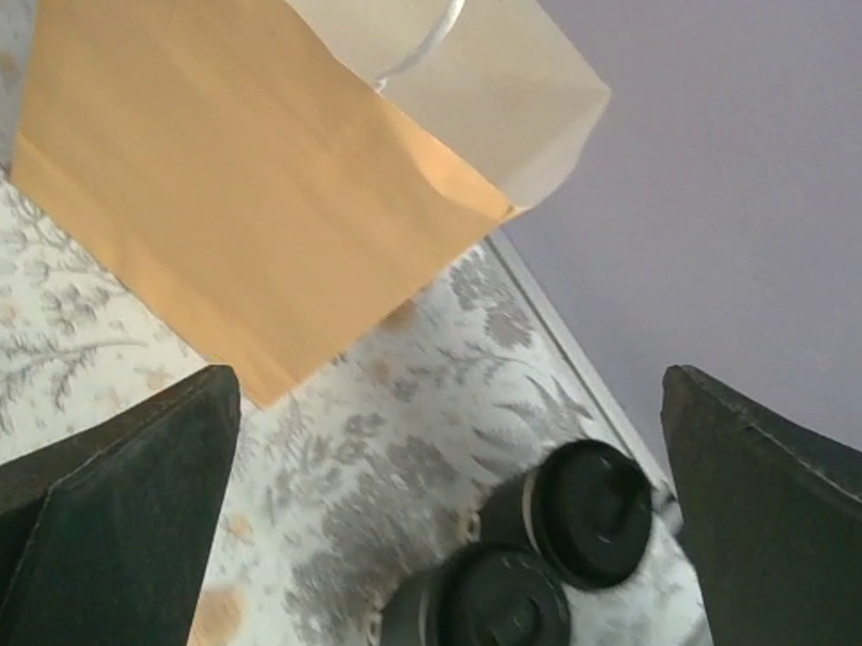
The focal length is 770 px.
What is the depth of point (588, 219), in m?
0.666
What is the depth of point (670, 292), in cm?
64.2
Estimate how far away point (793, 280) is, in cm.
57.1
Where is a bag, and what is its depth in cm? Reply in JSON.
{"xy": [275, 187], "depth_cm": 34.1}
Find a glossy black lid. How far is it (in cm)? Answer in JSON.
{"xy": [506, 614], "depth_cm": 38.9}
